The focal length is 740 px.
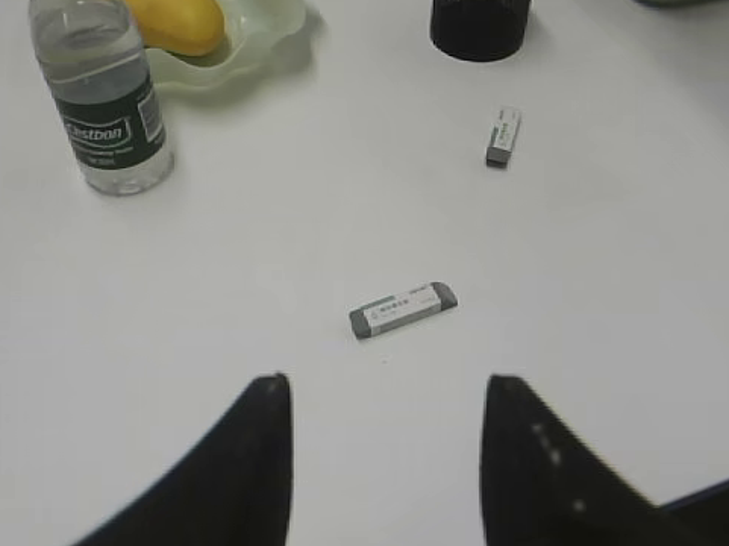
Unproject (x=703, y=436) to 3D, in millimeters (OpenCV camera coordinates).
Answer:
(181, 86, 402)

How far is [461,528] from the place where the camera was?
0.365 meters

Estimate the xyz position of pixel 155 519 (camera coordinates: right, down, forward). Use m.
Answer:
(-0.022, 0.025, 0.079)

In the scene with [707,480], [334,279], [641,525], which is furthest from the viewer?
[334,279]

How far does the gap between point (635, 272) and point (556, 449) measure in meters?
0.411

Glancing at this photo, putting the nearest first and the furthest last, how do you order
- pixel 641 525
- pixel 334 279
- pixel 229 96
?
pixel 641 525, pixel 334 279, pixel 229 96

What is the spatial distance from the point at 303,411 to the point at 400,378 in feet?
0.187

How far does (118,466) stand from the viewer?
1.240ft

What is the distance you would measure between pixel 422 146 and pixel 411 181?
39mm

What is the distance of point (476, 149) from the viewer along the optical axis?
546 mm

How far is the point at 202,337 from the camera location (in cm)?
42.9

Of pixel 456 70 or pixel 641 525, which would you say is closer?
pixel 641 525

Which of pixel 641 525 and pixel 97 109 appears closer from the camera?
pixel 641 525

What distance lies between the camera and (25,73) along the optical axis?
0.576m

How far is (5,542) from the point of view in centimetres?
35.2

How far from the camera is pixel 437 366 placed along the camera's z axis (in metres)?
0.424

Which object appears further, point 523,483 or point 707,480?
point 707,480

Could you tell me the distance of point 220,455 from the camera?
0.092 meters

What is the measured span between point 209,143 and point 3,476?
0.260m

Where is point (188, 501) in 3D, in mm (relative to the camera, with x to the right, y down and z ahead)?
(-19, 25, 83)

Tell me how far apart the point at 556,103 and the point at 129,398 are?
389 millimetres

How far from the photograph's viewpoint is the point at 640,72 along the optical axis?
62.2 cm

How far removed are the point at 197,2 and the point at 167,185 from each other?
6.25 inches
